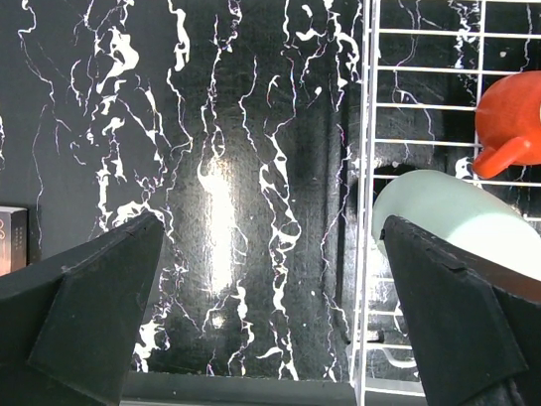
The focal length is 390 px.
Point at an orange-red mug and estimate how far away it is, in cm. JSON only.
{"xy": [534, 118], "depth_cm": 22.7}
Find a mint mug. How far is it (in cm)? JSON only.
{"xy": [444, 204], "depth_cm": 20.3}
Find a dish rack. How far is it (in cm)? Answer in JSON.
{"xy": [382, 363], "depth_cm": 33.8}
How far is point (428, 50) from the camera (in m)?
0.321
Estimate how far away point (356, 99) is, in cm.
32.7
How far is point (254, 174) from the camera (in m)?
0.336
